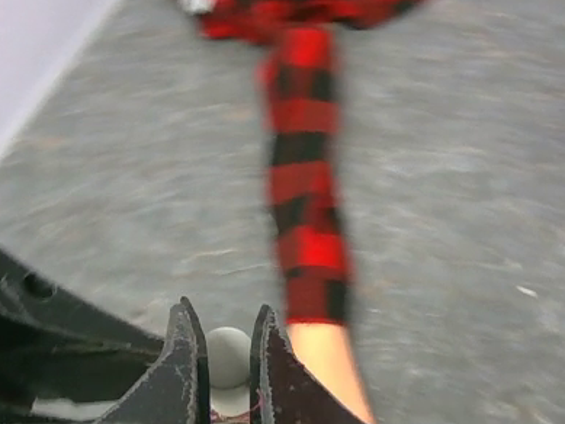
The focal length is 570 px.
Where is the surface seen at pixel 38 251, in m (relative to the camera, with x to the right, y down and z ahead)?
(-0.269, 0.044, 0.606)

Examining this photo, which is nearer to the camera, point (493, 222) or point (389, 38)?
point (493, 222)

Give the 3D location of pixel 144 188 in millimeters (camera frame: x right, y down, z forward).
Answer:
(-153, -26, 623)

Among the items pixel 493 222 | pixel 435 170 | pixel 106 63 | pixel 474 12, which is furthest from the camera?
pixel 106 63

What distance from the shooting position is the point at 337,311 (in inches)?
18.71

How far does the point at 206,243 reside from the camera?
1.888 ft

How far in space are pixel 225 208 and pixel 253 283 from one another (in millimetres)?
92

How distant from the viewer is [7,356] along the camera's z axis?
0.157m

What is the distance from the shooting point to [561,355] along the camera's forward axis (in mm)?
468

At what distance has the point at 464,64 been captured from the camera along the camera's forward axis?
2.076 feet

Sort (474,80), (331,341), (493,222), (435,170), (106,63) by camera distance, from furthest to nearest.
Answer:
1. (106,63)
2. (474,80)
3. (435,170)
4. (493,222)
5. (331,341)

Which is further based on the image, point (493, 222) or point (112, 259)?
point (112, 259)

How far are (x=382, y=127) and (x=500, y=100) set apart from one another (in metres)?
0.120

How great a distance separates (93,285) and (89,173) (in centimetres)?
14.5

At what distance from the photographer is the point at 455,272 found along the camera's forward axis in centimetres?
51.8

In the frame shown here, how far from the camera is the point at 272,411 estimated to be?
0.270 ft

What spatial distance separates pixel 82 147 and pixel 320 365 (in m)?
0.400

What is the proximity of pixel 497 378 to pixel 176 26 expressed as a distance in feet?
1.845

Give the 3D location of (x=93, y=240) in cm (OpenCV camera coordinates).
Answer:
(-20.4, 3.1, 60.0)

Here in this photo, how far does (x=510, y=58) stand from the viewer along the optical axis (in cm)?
62.7

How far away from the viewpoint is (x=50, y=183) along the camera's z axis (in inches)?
25.63

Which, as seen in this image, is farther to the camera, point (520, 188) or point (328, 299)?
point (520, 188)

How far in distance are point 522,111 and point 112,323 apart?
0.534 m
